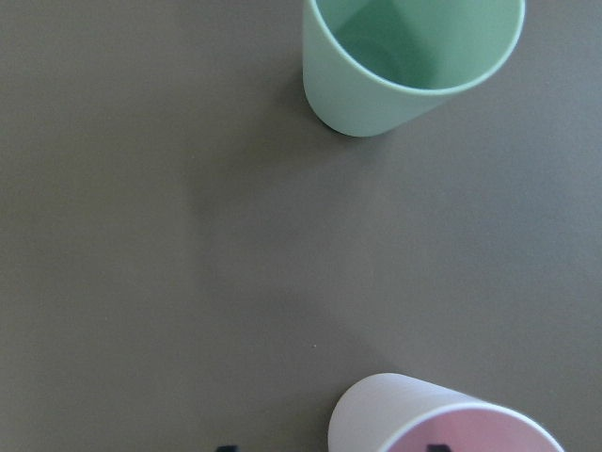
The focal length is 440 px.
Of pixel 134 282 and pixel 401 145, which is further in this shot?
pixel 401 145

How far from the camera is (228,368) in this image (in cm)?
19.0

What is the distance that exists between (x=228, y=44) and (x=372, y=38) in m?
0.07

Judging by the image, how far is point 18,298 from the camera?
0.18m

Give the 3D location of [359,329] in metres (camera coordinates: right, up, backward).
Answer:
(0.027, -0.046, -0.201)

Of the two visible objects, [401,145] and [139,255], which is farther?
[401,145]

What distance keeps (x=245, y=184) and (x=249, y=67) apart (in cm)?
5.6

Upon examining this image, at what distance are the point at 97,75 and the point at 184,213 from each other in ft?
0.24

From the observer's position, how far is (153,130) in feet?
0.65

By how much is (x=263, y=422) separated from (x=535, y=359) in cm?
13.4

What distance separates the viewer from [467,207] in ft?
0.71

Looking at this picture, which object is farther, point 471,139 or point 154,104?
point 471,139

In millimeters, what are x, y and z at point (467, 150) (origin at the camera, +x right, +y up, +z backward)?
(83, 39, -219)

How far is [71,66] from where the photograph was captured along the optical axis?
19.4 centimetres

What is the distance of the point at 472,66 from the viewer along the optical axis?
0.544 feet

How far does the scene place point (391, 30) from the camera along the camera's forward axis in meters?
0.21

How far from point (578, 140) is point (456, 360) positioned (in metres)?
0.13

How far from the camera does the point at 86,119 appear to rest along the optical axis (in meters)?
0.19

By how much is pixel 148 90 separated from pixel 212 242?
7.5 centimetres

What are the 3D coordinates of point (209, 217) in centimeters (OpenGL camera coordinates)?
(-4.1, 0.5, -19.6)

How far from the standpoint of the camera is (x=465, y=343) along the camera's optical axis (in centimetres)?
20.8
